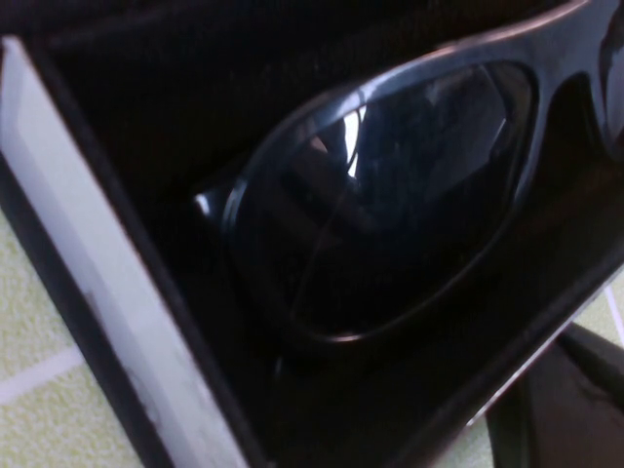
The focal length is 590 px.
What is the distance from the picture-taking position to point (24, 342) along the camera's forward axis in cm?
8.8

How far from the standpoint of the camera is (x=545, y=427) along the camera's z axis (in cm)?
7.6

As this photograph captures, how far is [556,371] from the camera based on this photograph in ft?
0.299

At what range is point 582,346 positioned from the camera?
0.099 metres

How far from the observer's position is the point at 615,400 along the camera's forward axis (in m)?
0.083

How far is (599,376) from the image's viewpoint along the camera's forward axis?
0.293 ft

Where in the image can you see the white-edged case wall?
[108,292]

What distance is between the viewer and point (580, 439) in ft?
0.241

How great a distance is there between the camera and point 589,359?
9.5cm

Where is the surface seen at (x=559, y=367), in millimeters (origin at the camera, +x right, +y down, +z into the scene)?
(39, 20, 93)

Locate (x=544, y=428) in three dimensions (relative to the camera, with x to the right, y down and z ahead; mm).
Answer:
(30, 24, 76)

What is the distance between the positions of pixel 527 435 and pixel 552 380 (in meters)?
0.017

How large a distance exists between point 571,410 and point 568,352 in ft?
0.061

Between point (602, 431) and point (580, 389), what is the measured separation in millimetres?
11
